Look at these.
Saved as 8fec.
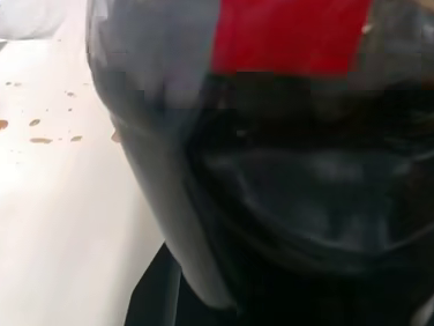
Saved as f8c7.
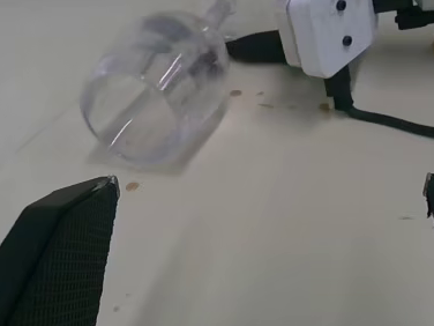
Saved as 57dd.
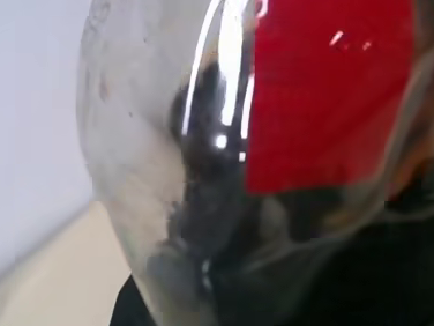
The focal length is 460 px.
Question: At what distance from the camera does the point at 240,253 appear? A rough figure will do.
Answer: 74 millimetres

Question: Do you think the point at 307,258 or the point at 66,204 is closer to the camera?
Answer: The point at 307,258

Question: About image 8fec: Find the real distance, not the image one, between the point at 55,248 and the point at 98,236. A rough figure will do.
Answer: 17 millimetres

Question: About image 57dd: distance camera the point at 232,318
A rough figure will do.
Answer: 63 millimetres

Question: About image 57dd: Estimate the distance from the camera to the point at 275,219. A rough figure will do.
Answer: 88 millimetres

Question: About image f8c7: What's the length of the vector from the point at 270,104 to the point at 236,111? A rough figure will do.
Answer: 24 millimetres

